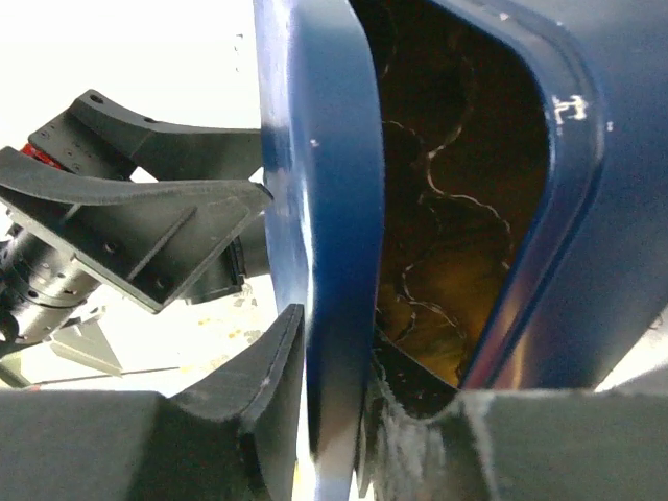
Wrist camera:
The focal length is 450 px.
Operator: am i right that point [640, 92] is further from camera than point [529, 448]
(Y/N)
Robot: Y
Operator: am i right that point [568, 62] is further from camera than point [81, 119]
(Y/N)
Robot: N
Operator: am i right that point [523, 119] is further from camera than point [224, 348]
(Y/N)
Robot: N
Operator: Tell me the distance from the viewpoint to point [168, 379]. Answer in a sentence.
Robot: The camera is separated from point [168, 379] by 219.0 cm.
